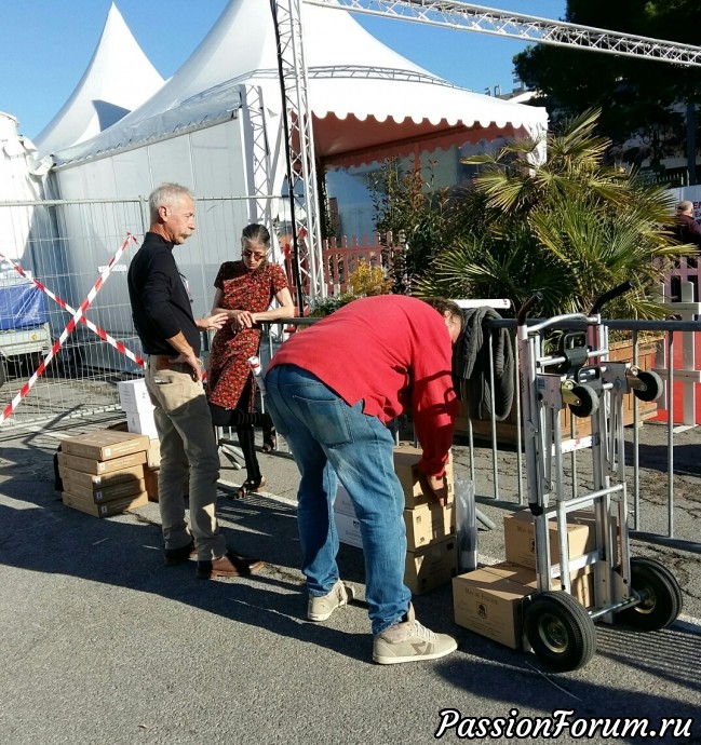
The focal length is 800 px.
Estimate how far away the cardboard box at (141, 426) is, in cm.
630.9
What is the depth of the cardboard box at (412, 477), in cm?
385.0
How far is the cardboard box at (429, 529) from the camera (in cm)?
385.9
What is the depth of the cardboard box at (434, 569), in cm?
395.5
